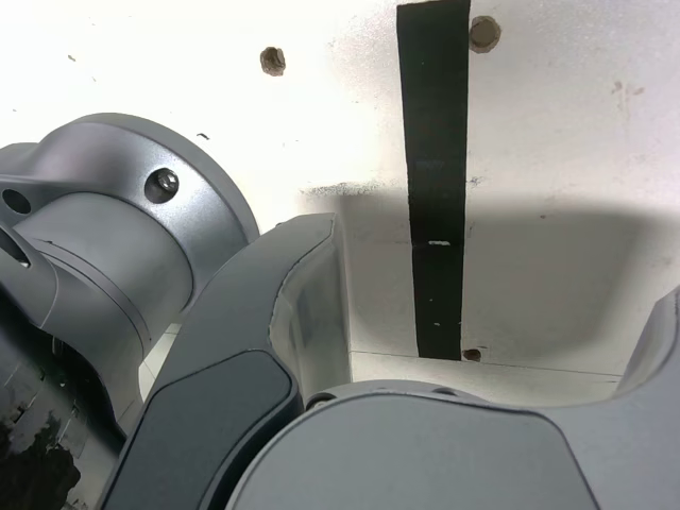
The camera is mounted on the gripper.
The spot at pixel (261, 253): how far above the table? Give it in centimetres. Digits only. 6.1
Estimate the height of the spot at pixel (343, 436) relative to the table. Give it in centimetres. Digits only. 10.6
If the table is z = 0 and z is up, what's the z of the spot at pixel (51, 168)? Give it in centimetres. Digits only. 2.4
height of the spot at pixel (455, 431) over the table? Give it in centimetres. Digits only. 10.3
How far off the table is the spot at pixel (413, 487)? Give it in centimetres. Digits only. 11.1
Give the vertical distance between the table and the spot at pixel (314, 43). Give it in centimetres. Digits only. 0.0
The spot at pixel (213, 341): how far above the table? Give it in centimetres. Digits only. 9.0
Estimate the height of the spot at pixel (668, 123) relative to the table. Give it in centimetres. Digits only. 0.0
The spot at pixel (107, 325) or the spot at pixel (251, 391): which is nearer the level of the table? spot at pixel (107, 325)
